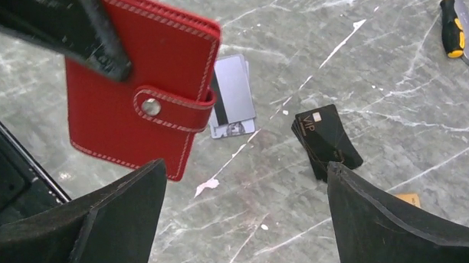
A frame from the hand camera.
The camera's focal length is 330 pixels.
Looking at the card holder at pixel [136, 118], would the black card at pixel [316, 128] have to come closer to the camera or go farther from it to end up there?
closer
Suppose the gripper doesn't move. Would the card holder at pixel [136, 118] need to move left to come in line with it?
no
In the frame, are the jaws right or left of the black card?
left
